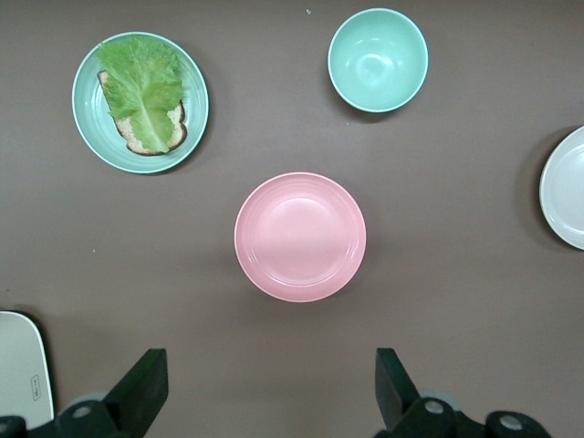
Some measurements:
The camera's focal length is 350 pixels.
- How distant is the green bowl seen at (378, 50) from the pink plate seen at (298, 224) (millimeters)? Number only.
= 278
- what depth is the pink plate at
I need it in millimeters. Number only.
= 552
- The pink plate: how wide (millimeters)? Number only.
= 197
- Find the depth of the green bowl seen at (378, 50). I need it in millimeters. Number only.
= 504
